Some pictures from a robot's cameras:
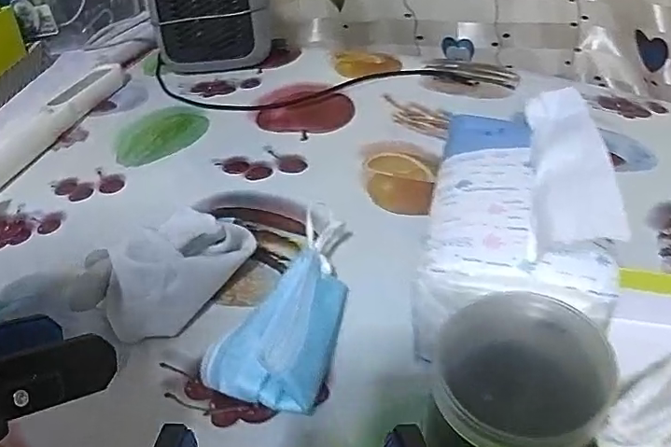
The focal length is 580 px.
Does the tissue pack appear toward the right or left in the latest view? right
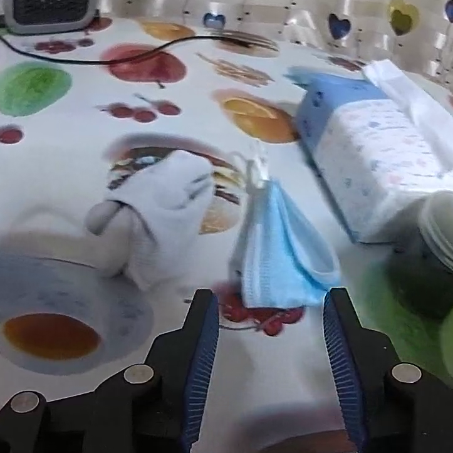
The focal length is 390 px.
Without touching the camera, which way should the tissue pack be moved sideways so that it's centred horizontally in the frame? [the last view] left
